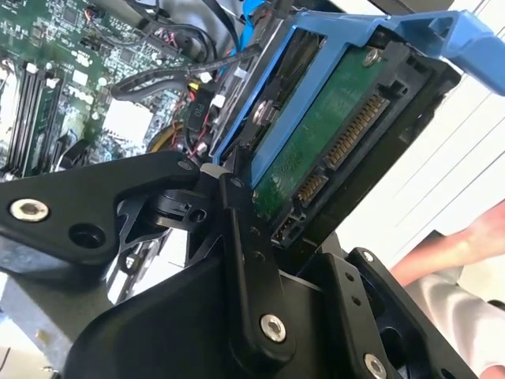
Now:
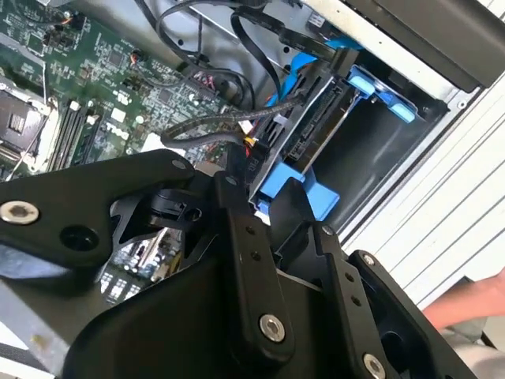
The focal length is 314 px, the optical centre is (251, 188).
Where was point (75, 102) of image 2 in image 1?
[32, 64]
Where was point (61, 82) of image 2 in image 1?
[14, 43]
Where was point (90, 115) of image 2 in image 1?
[49, 78]
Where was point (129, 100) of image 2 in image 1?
[89, 61]
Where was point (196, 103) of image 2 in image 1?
[159, 63]
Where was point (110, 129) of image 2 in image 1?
[72, 93]
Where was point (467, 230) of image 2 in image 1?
[436, 185]
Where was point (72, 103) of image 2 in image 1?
[29, 65]
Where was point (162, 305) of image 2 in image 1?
on the gripper
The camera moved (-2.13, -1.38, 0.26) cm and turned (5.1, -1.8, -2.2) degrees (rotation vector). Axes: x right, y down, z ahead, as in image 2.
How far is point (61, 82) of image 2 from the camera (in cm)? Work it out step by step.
Same point in image 1: (14, 43)
Lens distortion: small
With the camera's turn undone = (14, 43) rotated by (-5.1, 1.8, 2.2) degrees = (42, 70)
Shift in x = 42 - 61 = -19 px
Pixels from centre = 42 - 251 = -209 px
Depth = (focal length * move right - pixels from centre * move ahead) / shift = (314 * (-2.13) - (-209) * 0.26) / (-19) = (-668.82 - (-54.34)) / (-19) = -614.48 / (-19) = 32.3 cm
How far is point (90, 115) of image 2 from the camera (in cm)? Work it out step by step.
Same point in image 1: (49, 78)
Lens distortion: small
With the camera's turn undone = (49, 78) rotated by (-5.1, 1.8, 2.2) degrees = (71, 103)
Shift in x = 71 - 90 = -19 px
Pixels from centre = 71 - 251 = -180 px
Depth = (focal length * move right - pixels from centre * move ahead) / shift = (314 * (-2.13) - (-180) * 0.26) / (-19) = (-668.82 - (-46.8)) / (-19) = -622.02 / (-19) = 32.7 cm
